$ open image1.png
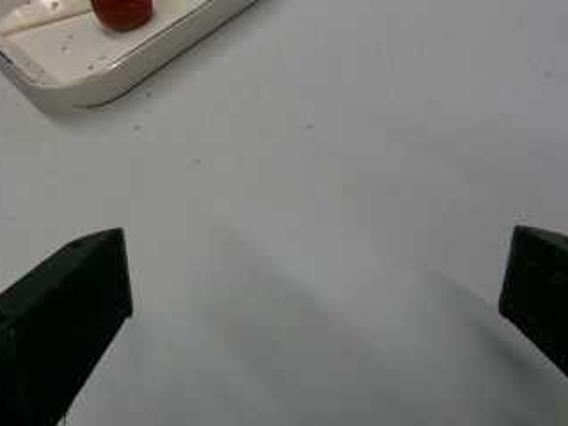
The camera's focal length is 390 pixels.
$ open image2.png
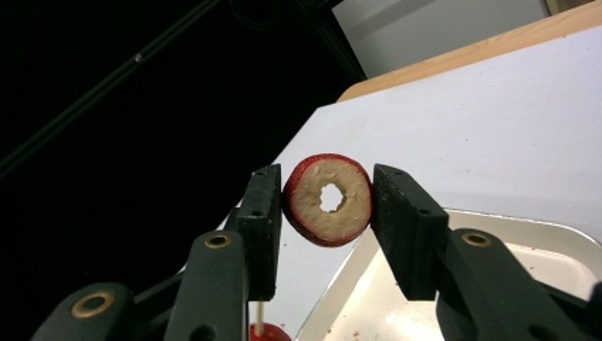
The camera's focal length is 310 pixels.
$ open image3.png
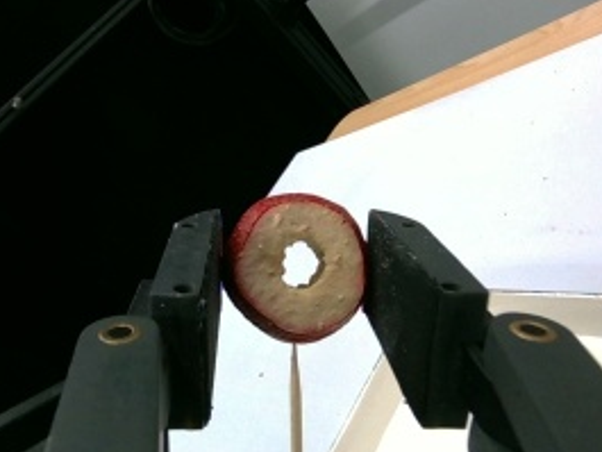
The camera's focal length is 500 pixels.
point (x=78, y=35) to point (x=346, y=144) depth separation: 598 millimetres
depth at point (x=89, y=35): 1136 millimetres
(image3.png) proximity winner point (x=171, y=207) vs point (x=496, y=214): point (x=496, y=214)
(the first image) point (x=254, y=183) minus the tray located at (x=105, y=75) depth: -22 millimetres
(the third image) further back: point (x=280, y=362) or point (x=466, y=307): point (x=280, y=362)
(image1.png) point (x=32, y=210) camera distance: 153 millimetres
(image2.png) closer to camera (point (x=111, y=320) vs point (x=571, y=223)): point (x=111, y=320)
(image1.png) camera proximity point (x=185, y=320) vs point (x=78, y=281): point (x=78, y=281)
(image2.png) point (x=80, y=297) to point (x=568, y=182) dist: 248 millimetres
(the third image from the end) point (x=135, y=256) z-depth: 135 millimetres
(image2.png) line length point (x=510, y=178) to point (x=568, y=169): 32 millimetres
